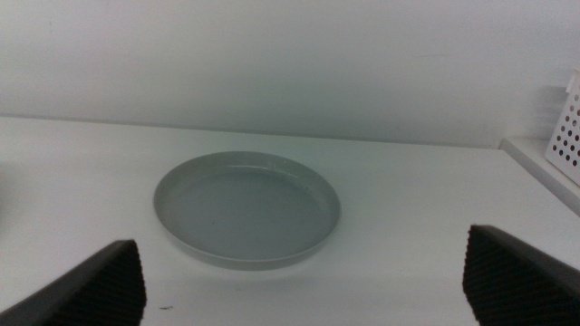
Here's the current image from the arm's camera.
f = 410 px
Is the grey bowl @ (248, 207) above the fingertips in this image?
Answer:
Yes.
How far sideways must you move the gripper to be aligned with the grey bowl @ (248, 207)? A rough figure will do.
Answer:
For the grey bowl @ (248, 207): 5 cm to the left.
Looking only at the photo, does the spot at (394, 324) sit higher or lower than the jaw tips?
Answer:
The spot at (394, 324) is lower in the photo.
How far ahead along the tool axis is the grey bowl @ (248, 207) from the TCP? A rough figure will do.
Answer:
Close to 29 cm.
